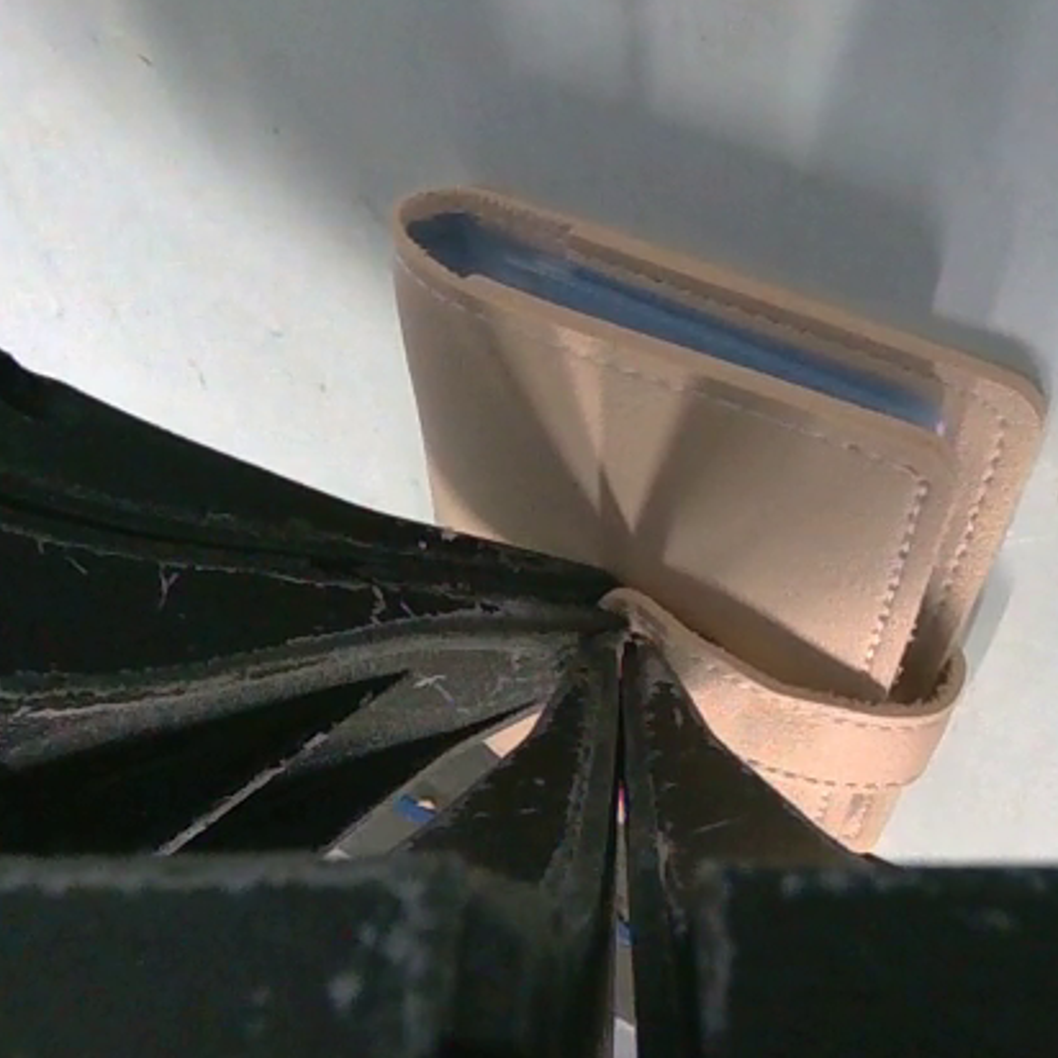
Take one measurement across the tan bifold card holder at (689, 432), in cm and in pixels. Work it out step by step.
Physical size ≈ 7.5 cm
Edge pixels: (421, 431), (970, 621)
Apparent size = √((970 − 421)² + (621 − 431)²) = 581 px
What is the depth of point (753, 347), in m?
0.124
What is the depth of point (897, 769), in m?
0.152
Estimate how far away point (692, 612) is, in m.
0.145
